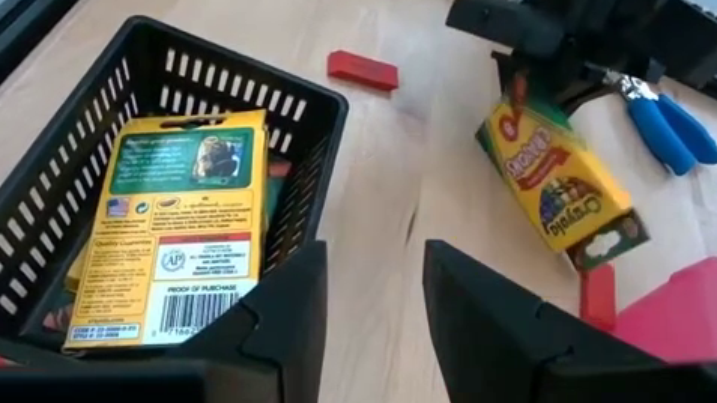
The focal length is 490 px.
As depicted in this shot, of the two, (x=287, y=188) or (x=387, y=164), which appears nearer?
(x=287, y=188)

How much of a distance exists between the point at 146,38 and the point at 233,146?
0.222 feet

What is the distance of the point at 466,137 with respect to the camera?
0.344m

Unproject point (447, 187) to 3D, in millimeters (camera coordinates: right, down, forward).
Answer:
(56, -9, 314)

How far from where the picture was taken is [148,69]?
0.761 ft

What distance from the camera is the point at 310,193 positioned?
0.220 m

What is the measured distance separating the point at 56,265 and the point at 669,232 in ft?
1.310

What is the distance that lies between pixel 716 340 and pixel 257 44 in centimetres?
29.9

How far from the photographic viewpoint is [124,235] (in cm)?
19.5

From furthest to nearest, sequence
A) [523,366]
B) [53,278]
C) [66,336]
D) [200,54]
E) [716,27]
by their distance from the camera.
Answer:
[716,27] > [200,54] > [53,278] > [66,336] > [523,366]

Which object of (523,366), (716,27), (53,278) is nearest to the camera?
(523,366)

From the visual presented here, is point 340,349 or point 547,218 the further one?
point 547,218

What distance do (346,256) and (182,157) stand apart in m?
0.099

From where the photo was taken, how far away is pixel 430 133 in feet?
1.092

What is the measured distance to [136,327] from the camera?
0.579 feet

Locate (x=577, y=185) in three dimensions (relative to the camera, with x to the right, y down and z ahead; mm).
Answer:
(128, -10, 291)

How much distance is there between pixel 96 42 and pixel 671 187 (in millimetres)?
433

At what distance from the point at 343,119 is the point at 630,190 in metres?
0.263

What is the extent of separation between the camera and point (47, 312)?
19.3cm

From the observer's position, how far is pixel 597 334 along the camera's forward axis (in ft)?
0.220

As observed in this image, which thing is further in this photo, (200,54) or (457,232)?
(457,232)

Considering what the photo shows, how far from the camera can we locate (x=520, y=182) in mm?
322

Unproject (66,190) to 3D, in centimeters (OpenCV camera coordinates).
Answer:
(-12.2, -0.5, 19.6)
